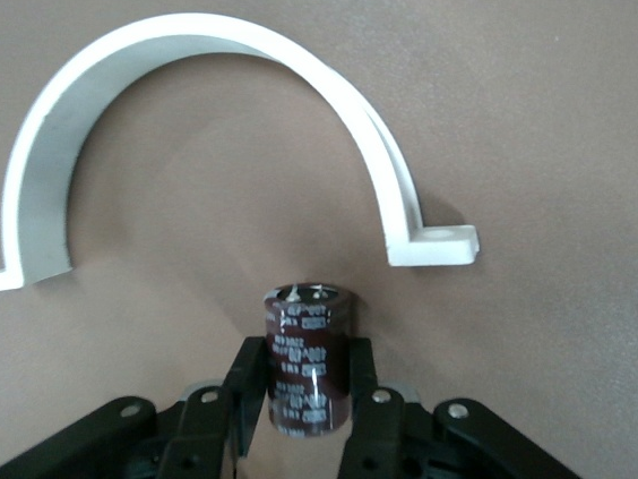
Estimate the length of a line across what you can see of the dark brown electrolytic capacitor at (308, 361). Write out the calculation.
Actual size ≈ 5.2 cm
Edge pixels: (308, 283), (308, 436)
Apparent size = 436 - 283 = 153 px
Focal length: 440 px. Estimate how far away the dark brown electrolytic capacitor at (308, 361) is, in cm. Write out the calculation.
Distance = focal length × actual size / apparent size = 440 × 5.2 / 153 = 15.0 cm
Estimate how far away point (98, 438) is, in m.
0.098
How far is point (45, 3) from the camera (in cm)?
18.5
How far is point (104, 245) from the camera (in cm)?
19.2
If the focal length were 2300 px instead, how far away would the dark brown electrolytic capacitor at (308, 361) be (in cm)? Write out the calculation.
Distance = focal length × actual size / apparent size = 2300 × 5.2 / 153 = 78.2 cm
